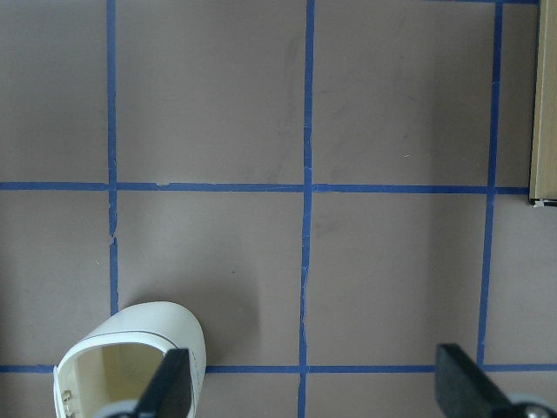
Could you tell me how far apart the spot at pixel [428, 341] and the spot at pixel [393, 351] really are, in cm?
The vector from the spot at pixel [428, 341] to the spot at pixel [393, 351] has a length of 4.7 cm.
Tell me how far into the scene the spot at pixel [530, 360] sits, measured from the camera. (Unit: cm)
The estimated depth of the spot at pixel [530, 360] from the camera is 53.4 cm.
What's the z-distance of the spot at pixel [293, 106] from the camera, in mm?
In camera coordinates, the spot at pixel [293, 106] has a depth of 494 mm.
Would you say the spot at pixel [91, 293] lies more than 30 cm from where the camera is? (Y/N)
Y
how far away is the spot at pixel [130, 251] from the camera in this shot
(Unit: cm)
Relative to the camera, the spot at pixel [130, 251] sits at a depth of 50.5 cm.
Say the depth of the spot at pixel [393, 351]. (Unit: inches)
In camera coordinates, the spot at pixel [393, 351] has a depth of 20.7 in.
